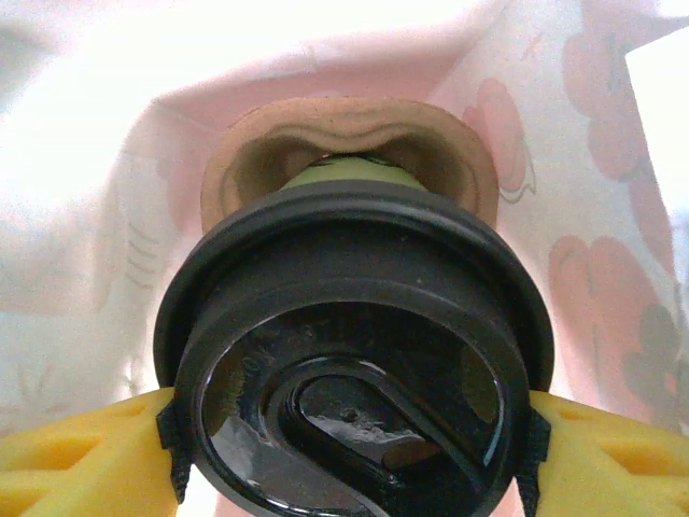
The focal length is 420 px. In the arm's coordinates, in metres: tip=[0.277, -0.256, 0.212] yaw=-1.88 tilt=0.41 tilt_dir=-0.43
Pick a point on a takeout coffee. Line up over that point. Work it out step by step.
Takeout coffee: pixel (354, 365)
Spot straight below the gripper: (350, 411)
Gap right in the image ≈ 0.000 m
Gap up in the image ≈ 0.017 m
Image right, in the arm's axes = (cos(yaw), sin(yaw)) = (cos(-1.88), sin(-1.88)) = (-0.304, -0.953)
Image up, in the arm's axes = (-sin(yaw), cos(yaw)) = (0.953, -0.304)
Move = gap right × image right + gap up × image up = 0.000 × (-0.304, -0.953) + 0.017 × (0.953, -0.304) = (0.016, -0.005) m
New position = tip + move = (0.277, -0.256) + (0.016, -0.005) = (0.293, -0.261) m
Distance to move = √(0.016² + (-0.005)²) = 0.017 m
Already lined up (within 0.02 m)? 0.017 < 0.02, so yes
